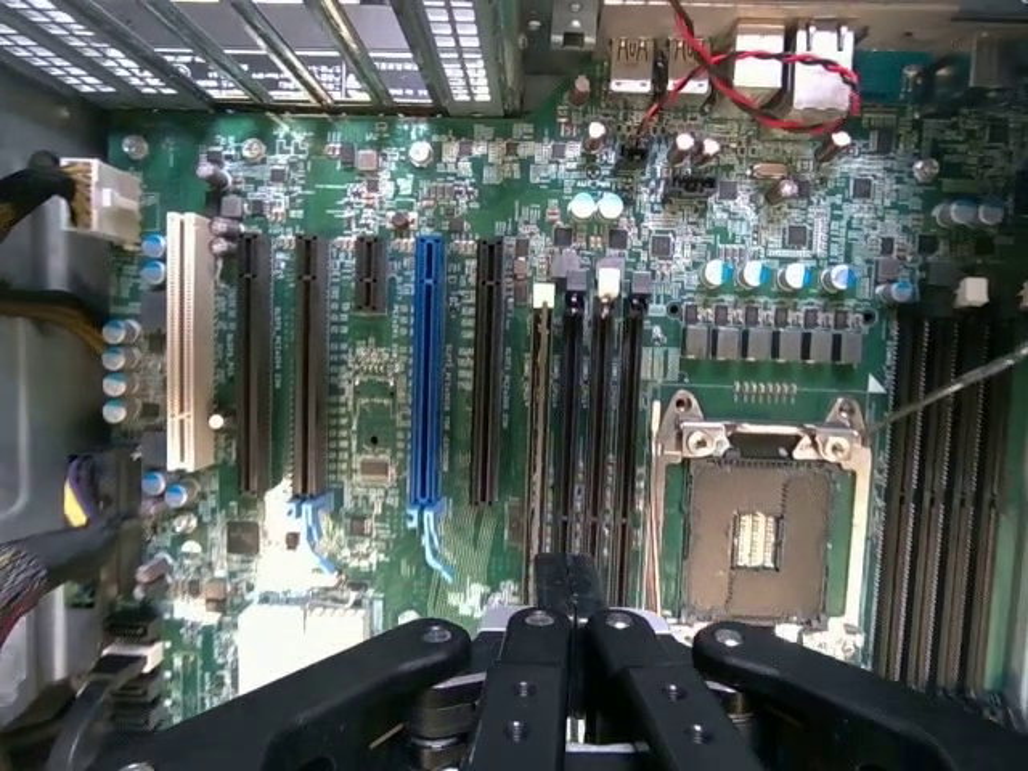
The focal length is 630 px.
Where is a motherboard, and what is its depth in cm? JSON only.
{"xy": [371, 259], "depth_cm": 21.0}
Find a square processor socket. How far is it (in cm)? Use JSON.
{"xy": [755, 532], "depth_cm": 22.0}
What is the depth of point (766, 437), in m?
0.217
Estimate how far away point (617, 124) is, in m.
0.211
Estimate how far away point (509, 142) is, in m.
0.214
